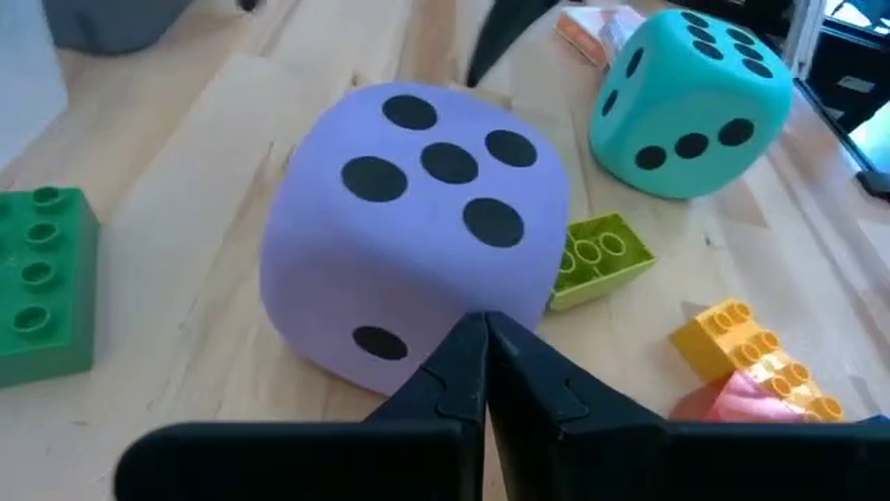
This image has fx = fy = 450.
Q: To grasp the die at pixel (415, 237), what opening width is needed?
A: Something like 7.4 centimetres.
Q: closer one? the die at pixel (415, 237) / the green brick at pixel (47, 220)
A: The die sits closer.
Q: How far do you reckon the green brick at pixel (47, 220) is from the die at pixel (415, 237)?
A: 13.5 centimetres or so.
